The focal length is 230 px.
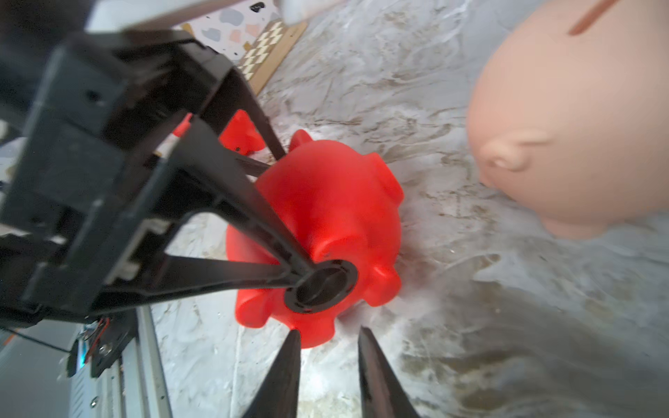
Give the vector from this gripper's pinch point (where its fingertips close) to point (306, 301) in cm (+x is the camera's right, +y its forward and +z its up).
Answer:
(-1.4, 3.9, 0.1)

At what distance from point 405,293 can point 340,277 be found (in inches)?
2.39

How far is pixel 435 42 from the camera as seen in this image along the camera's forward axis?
0.275 meters

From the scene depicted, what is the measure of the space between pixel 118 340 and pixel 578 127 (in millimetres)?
451

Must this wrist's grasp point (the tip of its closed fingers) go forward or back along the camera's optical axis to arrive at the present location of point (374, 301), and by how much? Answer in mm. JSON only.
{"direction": "forward", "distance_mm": 51}

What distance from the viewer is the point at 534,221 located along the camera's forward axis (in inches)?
5.83

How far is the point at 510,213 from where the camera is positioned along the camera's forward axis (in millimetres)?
156

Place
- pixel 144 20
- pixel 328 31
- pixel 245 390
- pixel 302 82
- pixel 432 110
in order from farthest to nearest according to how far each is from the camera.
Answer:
pixel 328 31, pixel 302 82, pixel 432 110, pixel 245 390, pixel 144 20

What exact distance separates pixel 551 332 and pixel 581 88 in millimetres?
111

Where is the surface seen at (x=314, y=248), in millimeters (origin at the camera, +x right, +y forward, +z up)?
(-7, 105, -17)

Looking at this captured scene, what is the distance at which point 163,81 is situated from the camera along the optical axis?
0.093 m

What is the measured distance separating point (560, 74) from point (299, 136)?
13.7 cm

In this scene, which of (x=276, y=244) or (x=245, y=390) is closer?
(x=276, y=244)

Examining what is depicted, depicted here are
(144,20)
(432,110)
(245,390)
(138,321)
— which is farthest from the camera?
(138,321)

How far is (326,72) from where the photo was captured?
14.67 inches

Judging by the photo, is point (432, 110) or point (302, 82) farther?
point (302, 82)

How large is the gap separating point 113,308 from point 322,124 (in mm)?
277

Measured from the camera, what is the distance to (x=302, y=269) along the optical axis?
0.111 meters

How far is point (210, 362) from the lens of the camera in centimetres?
22.0

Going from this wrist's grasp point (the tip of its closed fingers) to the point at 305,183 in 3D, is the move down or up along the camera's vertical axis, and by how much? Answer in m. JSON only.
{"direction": "up", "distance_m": 0.062}

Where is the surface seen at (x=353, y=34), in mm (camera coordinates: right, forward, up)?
(40, 385, 265)

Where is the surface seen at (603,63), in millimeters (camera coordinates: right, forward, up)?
(92, 79, 45)

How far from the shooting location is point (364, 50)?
1.135ft

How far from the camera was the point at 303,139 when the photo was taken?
0.553 feet

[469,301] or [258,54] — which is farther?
[258,54]

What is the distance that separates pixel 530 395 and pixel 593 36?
0.146 meters

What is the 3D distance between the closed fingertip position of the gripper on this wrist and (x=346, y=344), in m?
0.085
